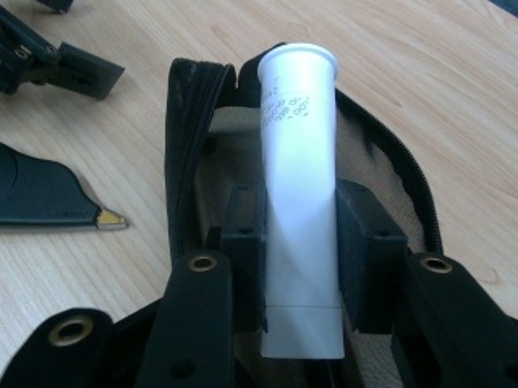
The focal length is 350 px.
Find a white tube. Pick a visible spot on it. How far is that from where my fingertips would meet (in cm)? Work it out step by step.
Where the fingertips would meet: pixel (290, 220), depth ≈ 11.2 cm
White tube: pixel (298, 201), depth ≈ 9.8 cm
Ahead = object depth - fingertip depth = 9.8 - 11.2 = -1.4 cm
Right of the fingertips ≈ 0.1 cm
Down from the fingertips ≈ -0.6 cm
Distance = √(ahead² + right² + down²) = √((-1.4)² + 0.1² + (-0.6)²) = 1.5 cm
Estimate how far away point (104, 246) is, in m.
0.177
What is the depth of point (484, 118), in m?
0.256
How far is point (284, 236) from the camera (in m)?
0.095
